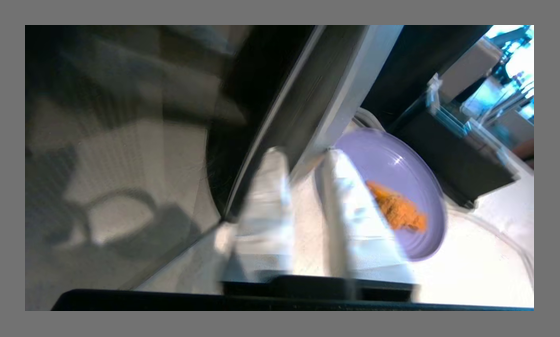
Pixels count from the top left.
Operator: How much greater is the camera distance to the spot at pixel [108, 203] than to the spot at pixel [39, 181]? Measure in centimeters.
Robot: 3.8
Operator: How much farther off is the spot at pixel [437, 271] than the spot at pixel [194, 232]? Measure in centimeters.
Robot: 8.6
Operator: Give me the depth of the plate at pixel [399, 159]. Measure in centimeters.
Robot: 39.5
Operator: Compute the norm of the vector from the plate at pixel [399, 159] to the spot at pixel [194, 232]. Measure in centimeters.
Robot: 31.4
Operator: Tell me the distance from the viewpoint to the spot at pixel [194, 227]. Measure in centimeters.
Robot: 26.4
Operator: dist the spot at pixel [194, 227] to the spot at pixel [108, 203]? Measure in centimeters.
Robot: 8.3
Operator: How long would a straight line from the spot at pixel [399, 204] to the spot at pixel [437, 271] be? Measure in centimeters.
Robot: 11.1
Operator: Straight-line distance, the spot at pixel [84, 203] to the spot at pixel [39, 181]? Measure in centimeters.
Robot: 3.7
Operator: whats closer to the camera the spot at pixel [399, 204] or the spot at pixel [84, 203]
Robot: spot at pixel [84, 203]
